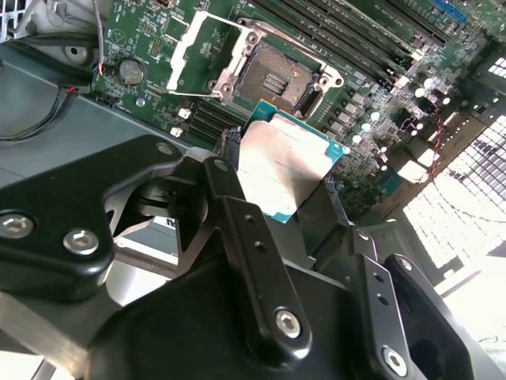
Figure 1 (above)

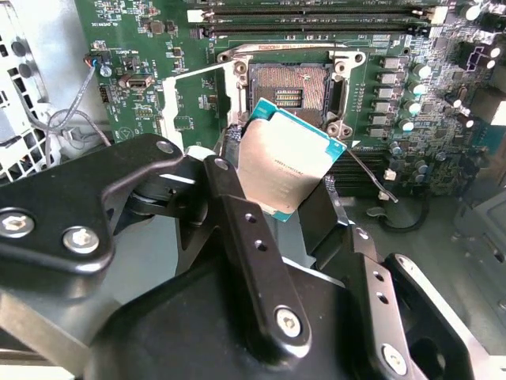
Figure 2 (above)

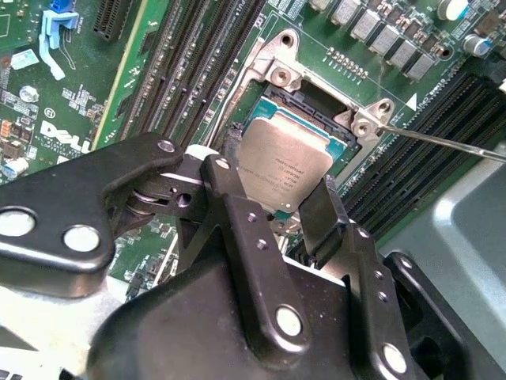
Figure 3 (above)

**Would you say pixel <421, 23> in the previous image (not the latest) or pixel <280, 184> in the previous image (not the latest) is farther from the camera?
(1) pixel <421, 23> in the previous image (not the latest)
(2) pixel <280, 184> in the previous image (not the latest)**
1

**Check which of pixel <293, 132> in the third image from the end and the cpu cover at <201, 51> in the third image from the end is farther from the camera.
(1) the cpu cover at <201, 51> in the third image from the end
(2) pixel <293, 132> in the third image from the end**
1

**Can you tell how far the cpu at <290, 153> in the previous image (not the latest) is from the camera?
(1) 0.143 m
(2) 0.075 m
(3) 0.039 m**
1

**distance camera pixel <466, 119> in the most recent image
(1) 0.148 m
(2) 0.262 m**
1

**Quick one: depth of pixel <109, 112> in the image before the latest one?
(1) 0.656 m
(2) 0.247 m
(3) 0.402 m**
2

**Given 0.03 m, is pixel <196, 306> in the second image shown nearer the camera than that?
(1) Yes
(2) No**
2

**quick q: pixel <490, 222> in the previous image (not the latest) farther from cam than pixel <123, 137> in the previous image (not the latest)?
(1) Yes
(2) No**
2

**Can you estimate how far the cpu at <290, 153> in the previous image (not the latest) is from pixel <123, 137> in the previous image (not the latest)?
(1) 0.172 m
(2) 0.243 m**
1

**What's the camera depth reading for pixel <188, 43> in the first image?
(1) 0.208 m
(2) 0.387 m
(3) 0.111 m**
1

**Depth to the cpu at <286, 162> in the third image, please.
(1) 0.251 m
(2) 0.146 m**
2

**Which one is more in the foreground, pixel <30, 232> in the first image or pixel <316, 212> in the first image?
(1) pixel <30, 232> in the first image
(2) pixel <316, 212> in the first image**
1

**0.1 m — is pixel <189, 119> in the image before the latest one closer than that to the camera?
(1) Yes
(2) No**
2

